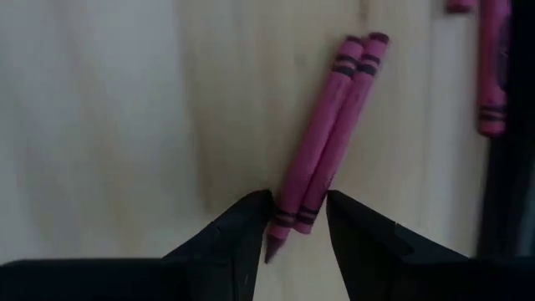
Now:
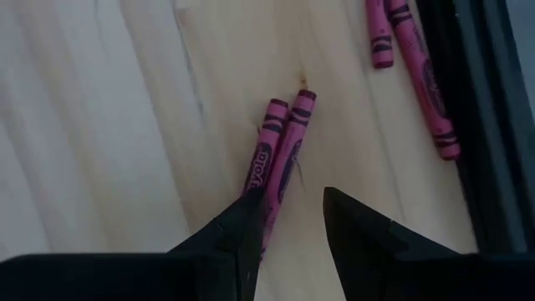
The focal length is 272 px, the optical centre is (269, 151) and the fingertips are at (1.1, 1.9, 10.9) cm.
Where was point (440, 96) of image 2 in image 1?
[507, 63]
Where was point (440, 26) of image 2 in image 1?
out of view
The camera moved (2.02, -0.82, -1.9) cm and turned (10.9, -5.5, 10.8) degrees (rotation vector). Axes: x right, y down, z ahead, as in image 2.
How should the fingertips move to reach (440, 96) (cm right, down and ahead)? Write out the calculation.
Same point in image 1: (507, 63)
Lens distortion: small
With the camera's turn undone = (507, 63) rotated by (-10.9, 5.5, -10.8) degrees = (523, 66)
Shift in x = 523 − 440 = 83 px
Pixels from centre = 523 − 269 = 254 px
Depth = (focal length × move right − pixels from centre × move ahead) / shift = (272 × 2.02 − 254 × (-1.9)) / 83 = (549.44 − (-482.6)) / 83 = 1032.04 / 83 = 12.4 cm
Right of the camera = (x − centre x) × depth / focal length = (440 − 269) × 12.4 / 272 = 7.8 cm
Down from the camera = (y − centre y) × depth / focal length = (96 − 151) × 12.4 / 272 = -2.5 cm
Offset = (right, down, depth) − fingertips = (7.8, -2.5, 12.4) − (1.1, 1.9, 10.9) = (6.7, -4.4, 1.5) cm
Between the fingers? no
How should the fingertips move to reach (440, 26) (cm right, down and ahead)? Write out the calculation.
Same point in image 1: out of view, so can't triangulate
Estimated depth ≈ 12.2 cm
Right of the camera = (x − centre x) × depth / focal length = (440 − 269) × 12.2 / 272 = 7.7 cm
Down from the camera = (y − centre y) × depth / focal length = (26 − 151) × 12.2 / 272 = -5.6 cm
Offset = (right, down, depth) − fingertips = (7.7, -5.6, 12.2) − (1.1, 1.9, 10.9) = (6.6, -7.5, 1.3) cm
Between the fingers? no
